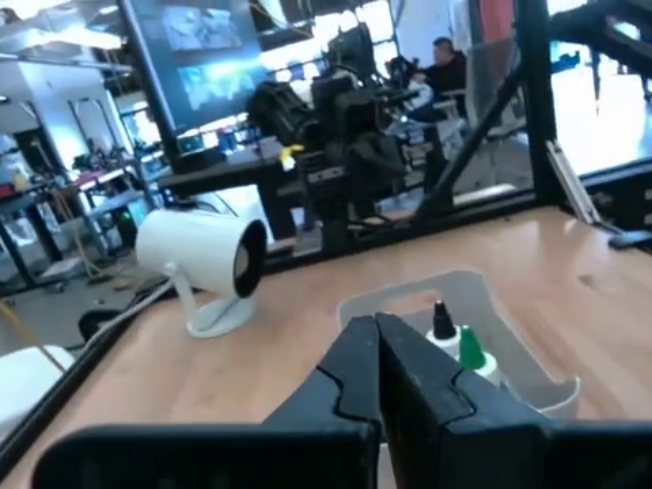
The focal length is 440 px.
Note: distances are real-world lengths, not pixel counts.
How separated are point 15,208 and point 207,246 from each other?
417.7 cm

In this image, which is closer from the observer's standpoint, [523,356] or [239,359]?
[523,356]

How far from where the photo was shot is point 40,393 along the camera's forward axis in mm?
1058

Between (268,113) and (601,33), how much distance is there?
2.050ft

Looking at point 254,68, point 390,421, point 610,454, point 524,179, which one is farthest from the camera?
point 254,68

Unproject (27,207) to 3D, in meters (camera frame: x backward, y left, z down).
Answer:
(-3.928, 2.668, -0.335)

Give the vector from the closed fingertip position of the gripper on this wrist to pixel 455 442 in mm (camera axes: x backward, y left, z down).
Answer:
(54, -5, 5)

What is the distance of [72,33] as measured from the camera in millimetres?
4543

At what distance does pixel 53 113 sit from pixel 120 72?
0.821 meters

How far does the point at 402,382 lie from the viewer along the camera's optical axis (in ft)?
0.254

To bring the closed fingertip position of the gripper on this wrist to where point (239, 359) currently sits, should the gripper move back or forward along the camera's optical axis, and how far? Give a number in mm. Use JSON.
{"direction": "forward", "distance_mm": 436}

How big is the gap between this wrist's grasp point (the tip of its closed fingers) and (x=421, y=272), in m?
0.545

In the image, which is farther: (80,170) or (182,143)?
(80,170)

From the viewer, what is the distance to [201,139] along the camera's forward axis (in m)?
1.339

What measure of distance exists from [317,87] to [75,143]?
479.4 centimetres

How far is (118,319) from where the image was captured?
671 millimetres

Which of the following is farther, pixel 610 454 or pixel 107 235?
pixel 107 235

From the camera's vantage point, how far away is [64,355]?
124.3cm

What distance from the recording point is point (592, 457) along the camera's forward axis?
36 mm

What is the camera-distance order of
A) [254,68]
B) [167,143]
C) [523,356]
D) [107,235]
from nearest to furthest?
[523,356], [167,143], [254,68], [107,235]

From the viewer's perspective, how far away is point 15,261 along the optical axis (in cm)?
396.2

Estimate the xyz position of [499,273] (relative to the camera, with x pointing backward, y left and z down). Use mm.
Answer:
(-575, -228, 38)

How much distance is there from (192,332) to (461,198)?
54.1cm

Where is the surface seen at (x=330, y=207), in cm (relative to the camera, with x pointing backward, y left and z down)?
(-76.6, -0.8, -6.5)

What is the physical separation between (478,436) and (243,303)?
2.064ft

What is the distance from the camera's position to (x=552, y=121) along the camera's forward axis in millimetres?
706

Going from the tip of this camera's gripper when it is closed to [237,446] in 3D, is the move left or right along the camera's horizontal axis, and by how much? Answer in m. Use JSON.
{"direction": "left", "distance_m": 0.018}
